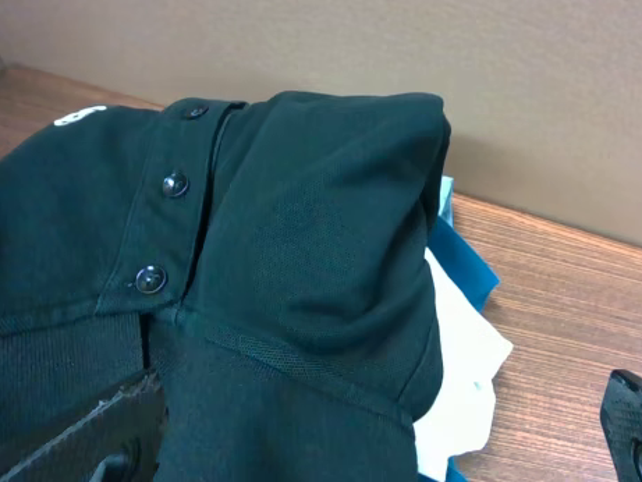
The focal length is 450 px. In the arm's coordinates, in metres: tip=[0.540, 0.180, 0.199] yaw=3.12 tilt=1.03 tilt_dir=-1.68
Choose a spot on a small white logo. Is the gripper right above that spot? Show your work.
Small white logo: at (70, 119)
Spot straight below the gripper: (355, 441)
Error right in the picture ≈ -0.140 m
Error up in the picture ≈ 0.133 m
Picture right, in the arm's axes = (cos(yaw), sin(yaw)) = (cos(3.12), sin(3.12)) = (-1.000, 0.022)
Picture up, in the arm's axes = (-sin(yaw), cos(yaw)) = (-0.022, -1.000)
Move = error right × picture right + error up × picture up = -0.140 × (-1.000, 0.022) + 0.133 × (-0.022, -1.000) = (0.137, -0.136) m
Goal = tip + move = (0.540, 0.180) + (0.137, -0.136) = (0.677, 0.044) m
Length of the move = √(0.137² + (-0.136)²) = 0.193 m
Lined up (within 0.02 m)? 0.193 ≥ 0.02, so no
